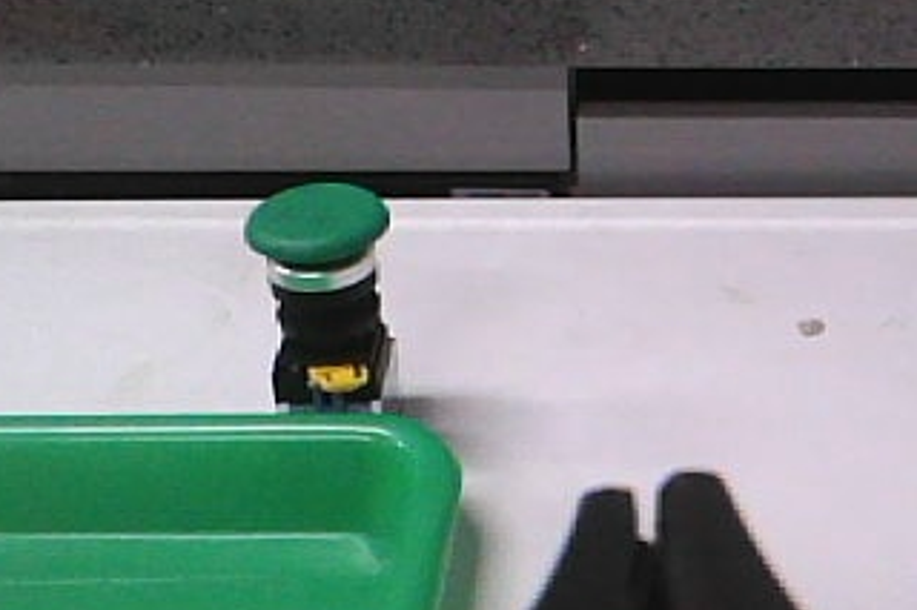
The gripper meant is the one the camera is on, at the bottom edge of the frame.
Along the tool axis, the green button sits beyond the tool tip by 258 millimeters.
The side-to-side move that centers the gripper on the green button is 91 millimeters left.
